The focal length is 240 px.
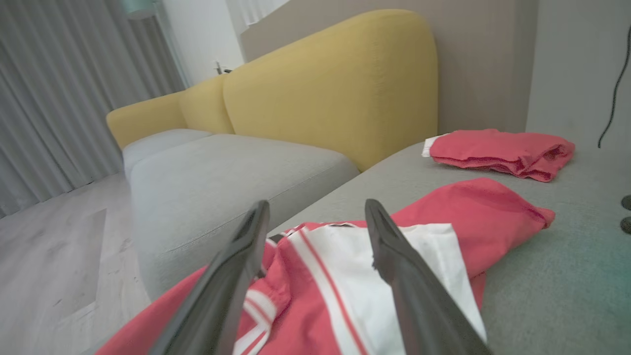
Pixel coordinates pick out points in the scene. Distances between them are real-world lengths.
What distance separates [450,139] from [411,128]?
313mm

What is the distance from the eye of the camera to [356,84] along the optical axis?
0.624 metres

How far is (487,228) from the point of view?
20.0cm

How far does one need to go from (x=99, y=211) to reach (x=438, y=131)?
221.2 centimetres

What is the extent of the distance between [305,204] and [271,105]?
595mm

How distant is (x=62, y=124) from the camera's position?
240.2 cm

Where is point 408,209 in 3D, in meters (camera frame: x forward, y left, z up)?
(0.260, -0.101, -0.024)

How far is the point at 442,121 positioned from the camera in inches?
30.88

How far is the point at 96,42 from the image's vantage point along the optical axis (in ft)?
8.003

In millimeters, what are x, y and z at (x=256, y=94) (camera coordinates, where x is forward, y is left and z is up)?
(1066, 260, 415)

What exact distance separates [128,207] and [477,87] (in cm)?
206.2

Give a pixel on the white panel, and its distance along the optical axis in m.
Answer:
(355,276), 0.171 m

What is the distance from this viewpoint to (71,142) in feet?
8.102

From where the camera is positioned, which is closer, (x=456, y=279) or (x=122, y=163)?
(x=456, y=279)

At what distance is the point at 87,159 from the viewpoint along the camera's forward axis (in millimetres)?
2589

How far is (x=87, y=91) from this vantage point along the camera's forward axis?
247.7 centimetres

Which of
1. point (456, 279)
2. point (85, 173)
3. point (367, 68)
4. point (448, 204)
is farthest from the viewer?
point (85, 173)

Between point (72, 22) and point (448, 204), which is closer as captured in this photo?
point (448, 204)
